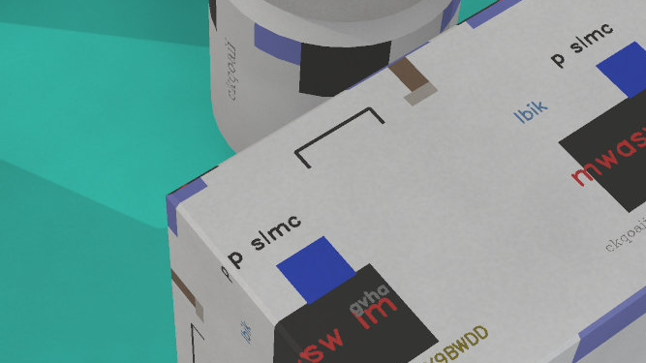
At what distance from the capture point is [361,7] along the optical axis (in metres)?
0.42

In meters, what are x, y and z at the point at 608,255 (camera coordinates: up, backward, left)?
(-0.012, -0.250, -0.045)

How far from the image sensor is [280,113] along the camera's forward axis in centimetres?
45.8

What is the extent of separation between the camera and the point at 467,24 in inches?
10.84

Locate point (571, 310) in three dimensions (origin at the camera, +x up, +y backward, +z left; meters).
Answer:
(-0.020, -0.244, -0.039)

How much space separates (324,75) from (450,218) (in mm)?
189

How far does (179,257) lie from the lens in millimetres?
265

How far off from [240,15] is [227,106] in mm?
50

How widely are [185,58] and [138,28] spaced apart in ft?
0.07

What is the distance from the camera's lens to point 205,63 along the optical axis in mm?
519

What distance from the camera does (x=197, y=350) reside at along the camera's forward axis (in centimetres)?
28.6

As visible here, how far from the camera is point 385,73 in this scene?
10.57 inches

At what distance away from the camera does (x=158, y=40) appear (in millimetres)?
524

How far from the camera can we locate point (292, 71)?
17.30 inches

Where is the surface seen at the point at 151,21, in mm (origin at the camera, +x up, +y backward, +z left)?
(53, -528, 57)
